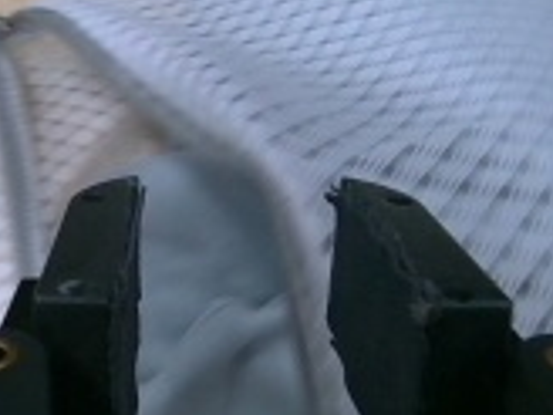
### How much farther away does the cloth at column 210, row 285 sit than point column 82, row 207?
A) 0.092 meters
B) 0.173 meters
A

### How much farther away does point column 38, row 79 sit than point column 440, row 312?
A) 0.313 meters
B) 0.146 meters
B

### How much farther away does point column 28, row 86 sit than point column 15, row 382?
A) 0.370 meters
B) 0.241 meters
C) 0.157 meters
C

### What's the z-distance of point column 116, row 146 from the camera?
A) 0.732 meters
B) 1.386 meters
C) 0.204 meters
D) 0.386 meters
C

